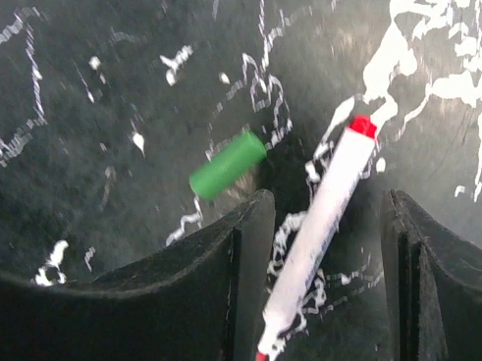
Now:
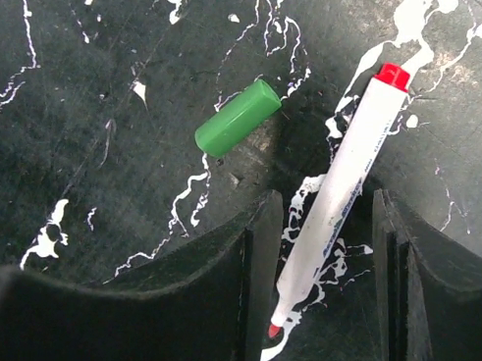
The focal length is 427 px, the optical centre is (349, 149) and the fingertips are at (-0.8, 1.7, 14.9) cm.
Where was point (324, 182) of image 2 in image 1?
[304, 219]
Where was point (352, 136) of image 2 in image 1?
[329, 179]
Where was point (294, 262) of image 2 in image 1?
[278, 293]
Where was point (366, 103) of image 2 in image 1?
[341, 150]
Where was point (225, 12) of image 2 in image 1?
[216, 72]
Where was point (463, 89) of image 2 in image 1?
[424, 137]
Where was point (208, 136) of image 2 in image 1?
[201, 181]
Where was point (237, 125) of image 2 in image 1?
[226, 171]
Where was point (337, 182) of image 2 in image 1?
[316, 220]
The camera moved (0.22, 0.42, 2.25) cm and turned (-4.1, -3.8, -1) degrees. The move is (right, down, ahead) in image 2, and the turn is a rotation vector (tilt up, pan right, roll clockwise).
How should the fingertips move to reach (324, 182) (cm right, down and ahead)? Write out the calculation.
Same point in image 1: (304, 219)
Lens distortion: small
Corrected for the turn = (304, 219) rotated by (4.1, 3.8, 1) degrees = (332, 187)
Parallax in x = 332 − 324 = 8 px, too small to triangulate
Depth by eye ≈ 15.2 cm
Right of the camera = (x − centre x) × depth / focal length = (324 − 349) × 15.2 / 427 = -0.9 cm
Down from the camera = (y − centre y) × depth / focal length = (182 − 149) × 15.2 / 427 = 1.2 cm
From the fingertips = (right, down, depth) − fingertips = (-0.9, 1.2, 15.2) − (-0.8, 1.7, 14.9) = (-0.1, -0.5, 0.3) cm
Would closing now pinch that exact spot? maybe
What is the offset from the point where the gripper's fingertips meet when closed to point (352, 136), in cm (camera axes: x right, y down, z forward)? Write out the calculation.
Same point in image 1: (329, 179)
Lens distortion: small
Corrected for the turn = (329, 179) rotated by (4.1, 3.8, 1) degrees = (357, 148)
Parallax in y = 148 − 136 = 12 px
Pixels from centre = 148 − 149 = -1 px
Depth = (focal length × move down − pixels from centre × move ahead) / parallax = (427 × 0.42 − (-1) × 2.25) / 12 = (179.34 − (-2.25)) / 12 = 181.59 / 12 = 15.1 cm
Right of the camera = (x − centre x) × depth / focal length = (352 − 349) × 15.1 / 427 = 0.1 cm
Down from the camera = (y − centre y) × depth / focal length = (136 − 149) × 15.1 / 427 = -0.5 cm
From the fingertips = (right, down, depth) − fingertips = (0.1, -0.5, 15.1) − (-0.8, 1.7, 14.9) = (0.9, -2.2, 0.2) cm
Would closing now pinch that exact spot? no
